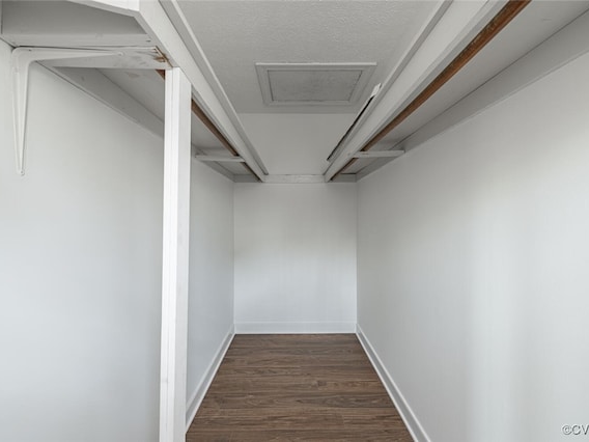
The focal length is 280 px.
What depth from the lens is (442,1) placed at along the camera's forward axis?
0.73 m

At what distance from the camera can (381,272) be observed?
2.58 metres

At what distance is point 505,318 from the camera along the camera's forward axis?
108 cm

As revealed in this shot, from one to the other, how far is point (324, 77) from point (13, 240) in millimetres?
2245

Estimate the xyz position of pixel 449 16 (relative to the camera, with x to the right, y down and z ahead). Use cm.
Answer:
(41, -54, 75)

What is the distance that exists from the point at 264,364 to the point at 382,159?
2.19 meters

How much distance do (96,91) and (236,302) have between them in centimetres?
284

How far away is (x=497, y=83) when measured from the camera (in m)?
1.09

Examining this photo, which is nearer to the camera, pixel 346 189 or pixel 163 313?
pixel 163 313

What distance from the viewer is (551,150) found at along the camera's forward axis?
885 millimetres

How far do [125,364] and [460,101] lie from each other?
1947 millimetres

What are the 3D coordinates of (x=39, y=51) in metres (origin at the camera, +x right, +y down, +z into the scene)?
(-0.69, -0.46, 0.77)

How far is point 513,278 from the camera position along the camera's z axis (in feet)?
3.40

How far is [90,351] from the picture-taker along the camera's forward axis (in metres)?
1.06

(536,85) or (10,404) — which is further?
(536,85)

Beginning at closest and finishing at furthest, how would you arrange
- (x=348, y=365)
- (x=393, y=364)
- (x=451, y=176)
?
(x=451, y=176)
(x=393, y=364)
(x=348, y=365)

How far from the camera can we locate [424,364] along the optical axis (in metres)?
1.71

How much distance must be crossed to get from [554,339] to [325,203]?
276 cm

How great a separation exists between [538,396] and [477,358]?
309mm

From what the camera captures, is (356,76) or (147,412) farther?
(356,76)

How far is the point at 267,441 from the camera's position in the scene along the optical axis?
1812mm

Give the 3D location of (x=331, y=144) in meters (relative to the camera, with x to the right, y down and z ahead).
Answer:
(0.44, -0.92, 3.42)

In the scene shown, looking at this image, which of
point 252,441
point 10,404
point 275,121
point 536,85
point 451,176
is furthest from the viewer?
point 275,121
